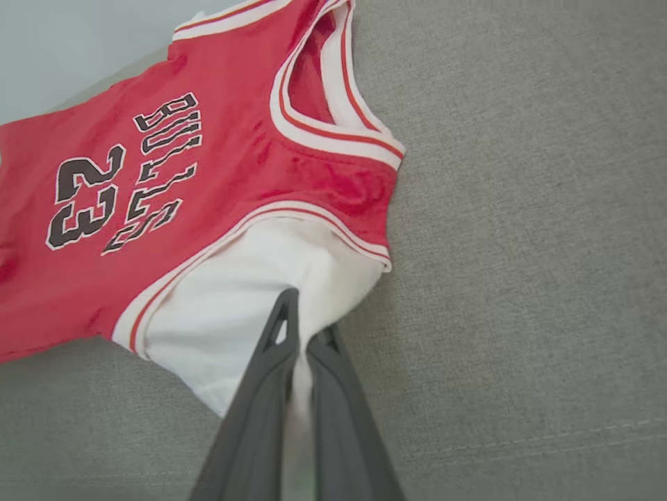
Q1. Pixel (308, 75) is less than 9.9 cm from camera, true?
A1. No

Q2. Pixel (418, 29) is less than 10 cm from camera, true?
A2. No

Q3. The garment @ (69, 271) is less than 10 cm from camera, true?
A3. No

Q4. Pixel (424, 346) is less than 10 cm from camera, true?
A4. No

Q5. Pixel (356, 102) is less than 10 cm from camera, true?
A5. No

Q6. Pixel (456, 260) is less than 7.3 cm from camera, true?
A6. No

